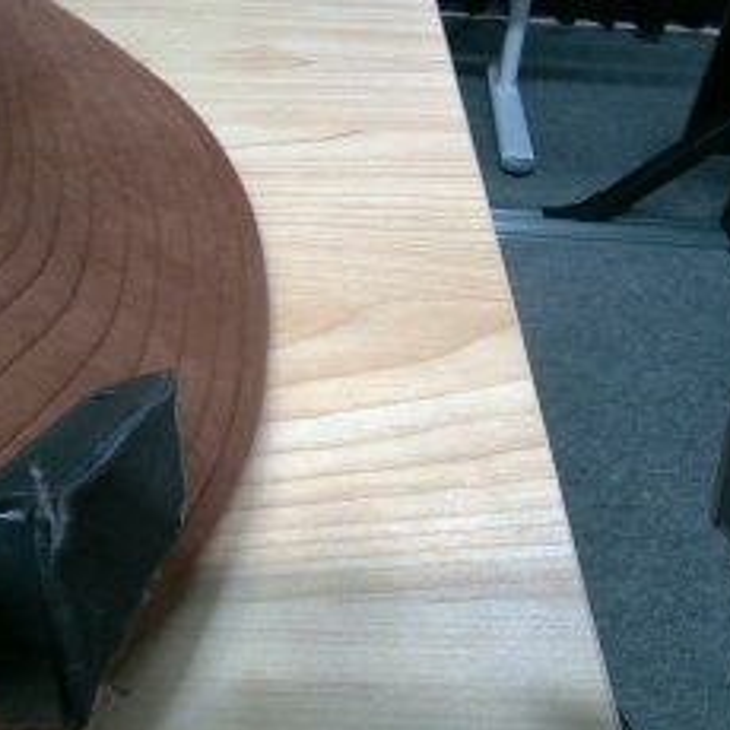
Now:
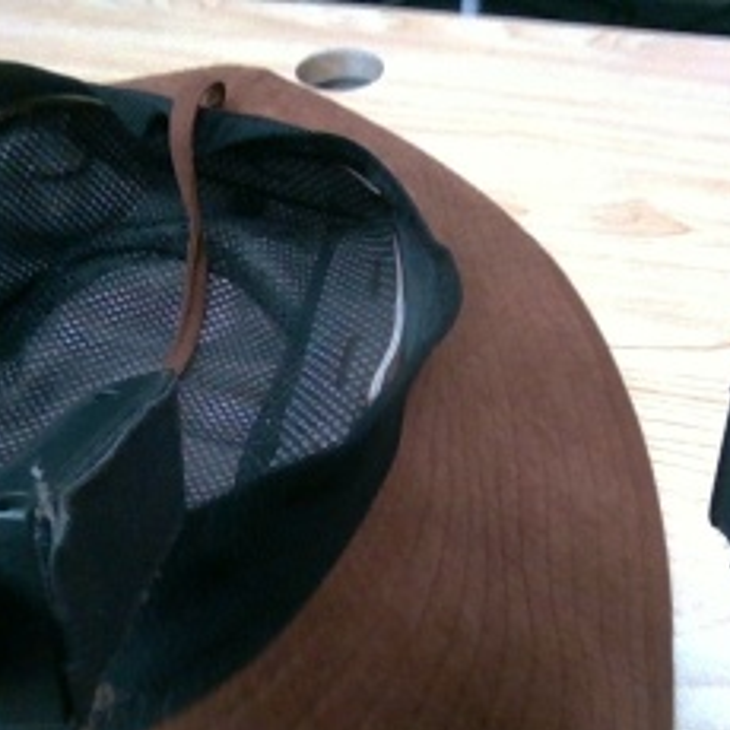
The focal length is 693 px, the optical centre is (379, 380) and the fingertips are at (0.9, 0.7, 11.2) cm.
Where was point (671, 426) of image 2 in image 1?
[282, 197]
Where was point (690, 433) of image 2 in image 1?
[302, 200]
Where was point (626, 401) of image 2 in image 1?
[234, 178]
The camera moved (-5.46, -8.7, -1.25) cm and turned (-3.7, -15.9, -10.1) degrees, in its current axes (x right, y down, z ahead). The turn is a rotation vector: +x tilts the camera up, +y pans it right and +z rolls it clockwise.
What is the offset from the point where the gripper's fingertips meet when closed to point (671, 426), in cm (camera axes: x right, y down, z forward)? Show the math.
Match in image 1: (282, 197)
Lens distortion: small
Without the rotation = (282, 197) rotated by (3.7, 15.9, 10.1) degrees = (513, 149)
Shift in y = 149 - 426 = -277 px
Pixels from centre = 149 - 380 = -231 px
Depth = (focal length * move down - pixels from centre * move ahead) / shift = (693 * (-8.7) - (-231) * (-1.25)) / (-277) = (-6029.1 - 288.75) / (-277) = -6317.85 / (-277) = 22.8 cm
Right of the camera = (x - centre x) * depth / focal length = (671 - 379) * 22.8 / 693 = 9.6 cm
Down from the camera = (y - centre y) * depth / focal length = (426 - 380) * 22.8 / 693 = 1.5 cm
Offset = (right, down, depth) - fingertips = (9.6, 1.5, 22.8) - (0.9, 0.7, 11.2) = (8.7, 0.8, 11.6) cm
Would the fingertips close on that exact spot? no
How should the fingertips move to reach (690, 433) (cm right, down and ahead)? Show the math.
Match in image 1: (302, 200)
Lens distortion: small
Without the rotation = (302, 200) rotated by (3.7, 15.9, 10.1) degrees = (533, 154)
Shift in y = 154 - 433 = -279 px
Pixels from centre = 154 - 380 = -226 px
Depth = (focal length * move down - pixels from centre * move ahead) / shift = (693 * (-8.7) - (-226) * (-1.25)) / (-279) = (-6029.1 - 282.5) / (-279) = -6311.6 / (-279) = 22.6 cm
Right of the camera = (x - centre x) * depth / focal length = (690 - 379) * 22.6 / 693 = 10.1 cm
Down from the camera = (y - centre y) * depth / focal length = (433 - 380) * 22.6 / 693 = 1.7 cm
Offset = (right, down, depth) - fingertips = (10.1, 1.7, 22.6) - (0.9, 0.7, 11.2) = (9.2, 1.0, 11.4) cm
Would the fingertips close on that exact spot? no
